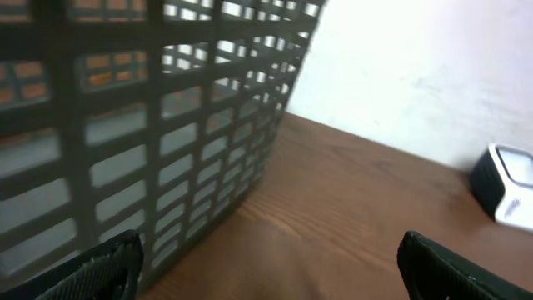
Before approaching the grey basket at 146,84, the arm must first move fifty millimetres left and forty-seven millimetres up.
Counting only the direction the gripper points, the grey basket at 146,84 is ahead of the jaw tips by forty-two millimetres.
